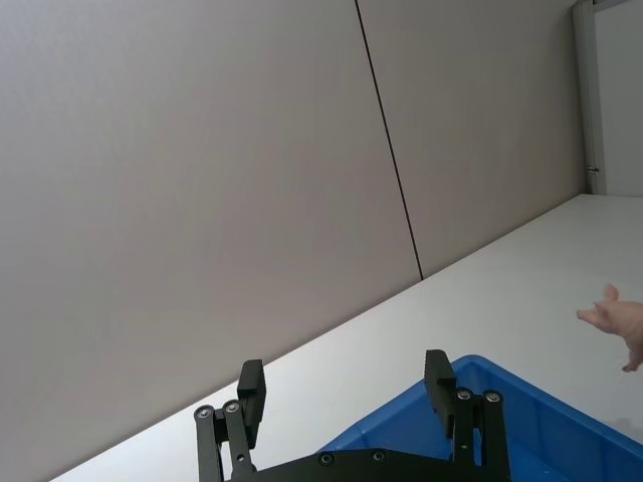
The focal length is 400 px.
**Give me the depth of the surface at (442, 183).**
It's about 25.5in away.

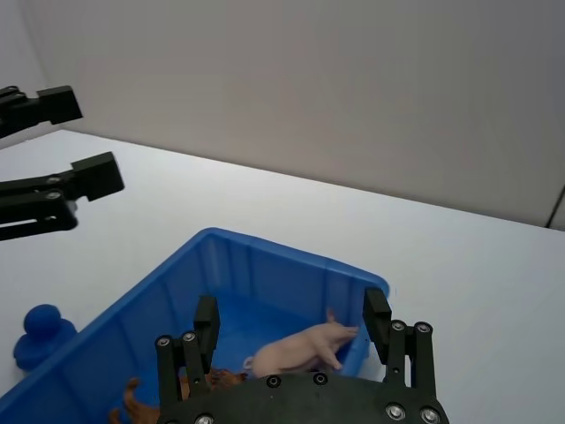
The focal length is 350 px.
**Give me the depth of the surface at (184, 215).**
It's about 19.2in away.

